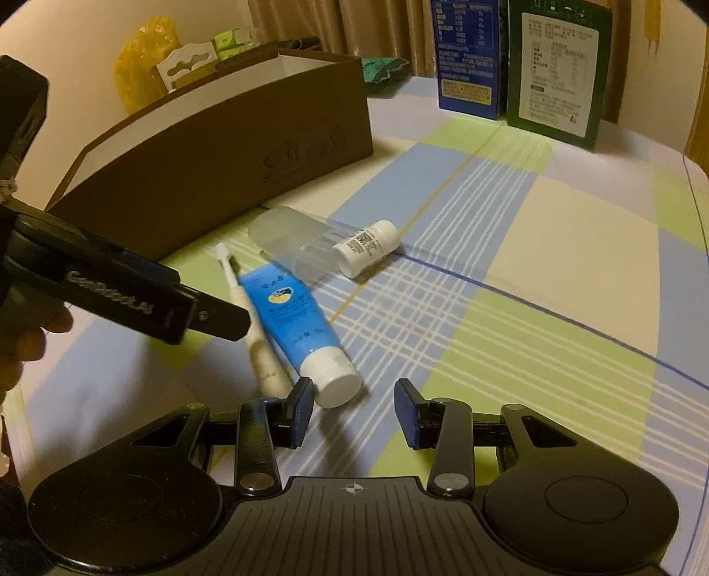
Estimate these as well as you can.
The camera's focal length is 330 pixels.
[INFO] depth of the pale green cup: Pale green cup not visible.
[INFO] pixel of the white toothbrush: (x=262, y=349)
[INFO] the point at (x=280, y=115) camera depth: 26.2 centimeters.
[INFO] larger camera distance the point at (x=101, y=171) or the blue carton: The blue carton.
[INFO] larger camera distance the point at (x=189, y=172) or the point at (x=410, y=435): The point at (x=189, y=172).
[INFO] pixel of the green carton: (x=558, y=71)
